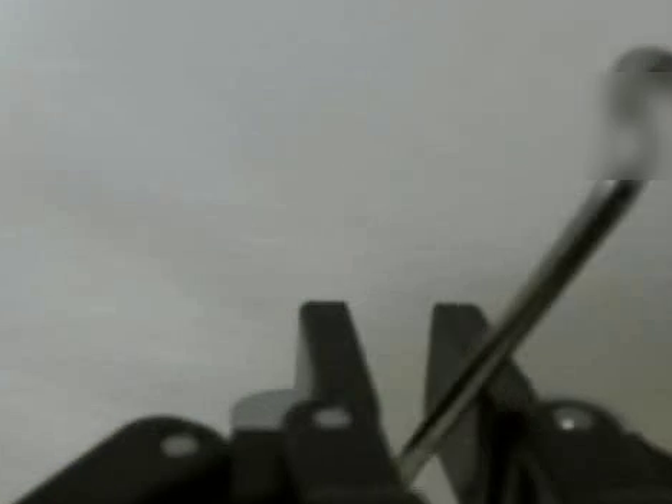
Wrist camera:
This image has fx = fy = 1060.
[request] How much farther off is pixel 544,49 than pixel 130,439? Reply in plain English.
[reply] It's 1.7 inches deeper.
